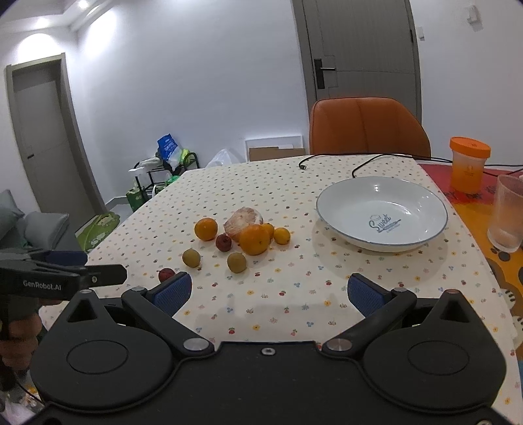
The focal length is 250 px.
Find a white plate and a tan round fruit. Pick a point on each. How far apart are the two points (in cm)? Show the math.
White plate: at (382, 214), depth ≈ 37.4 cm
Tan round fruit: at (237, 262), depth ≈ 31.1 cm
Difference across the image ≈ 23.5 cm
Depth difference = 37.4 - 31.1 = 6.3 cm
Straight-line distance = √(difference across the image² + depth difference²) = √(23.5² + 6.3²) = 24.3 cm
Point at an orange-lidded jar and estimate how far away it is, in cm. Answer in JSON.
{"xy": [471, 154], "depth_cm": 35.1}
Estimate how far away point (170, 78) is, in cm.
171.5
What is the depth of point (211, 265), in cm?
33.9
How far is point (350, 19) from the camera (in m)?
1.229
